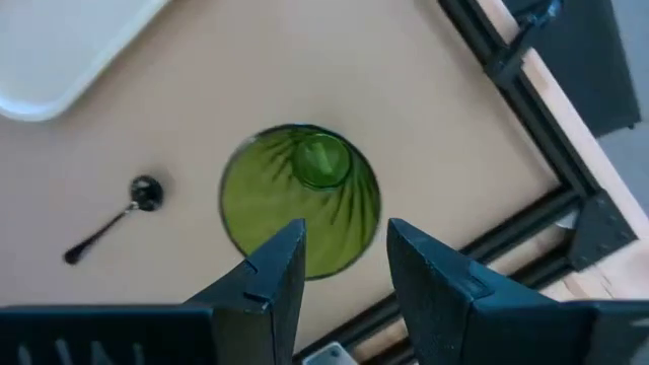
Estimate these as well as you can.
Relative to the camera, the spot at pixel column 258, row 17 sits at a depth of 0.309 m.
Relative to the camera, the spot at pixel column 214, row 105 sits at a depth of 0.330 m.
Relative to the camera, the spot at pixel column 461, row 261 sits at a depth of 0.075 m.
